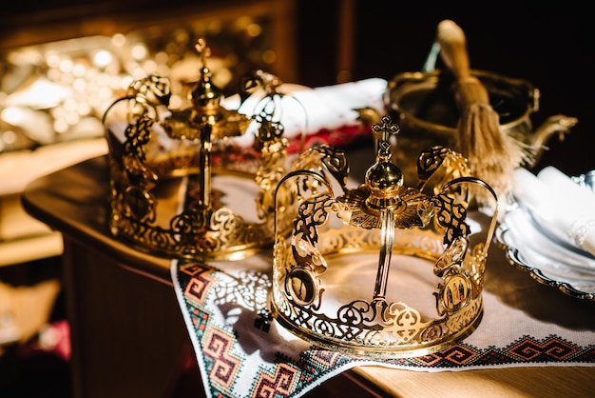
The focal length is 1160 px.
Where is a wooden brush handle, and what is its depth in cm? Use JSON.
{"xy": [460, 64], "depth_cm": 130.0}
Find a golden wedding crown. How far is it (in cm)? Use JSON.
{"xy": [381, 253], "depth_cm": 107.0}
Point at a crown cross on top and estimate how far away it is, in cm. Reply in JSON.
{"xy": [386, 134], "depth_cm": 109.3}
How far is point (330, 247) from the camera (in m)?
1.25
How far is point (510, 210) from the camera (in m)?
1.20
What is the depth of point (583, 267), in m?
1.14
